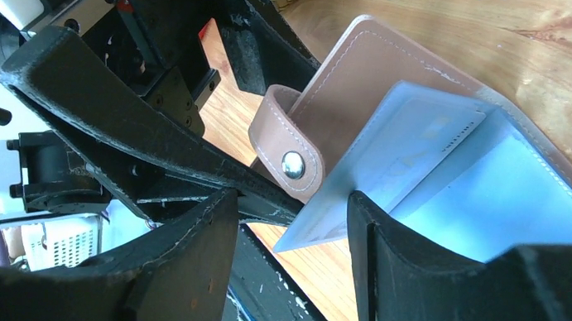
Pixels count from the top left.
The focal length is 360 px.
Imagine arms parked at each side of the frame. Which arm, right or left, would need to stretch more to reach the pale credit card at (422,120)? Left
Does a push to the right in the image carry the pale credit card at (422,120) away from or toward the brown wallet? Away from
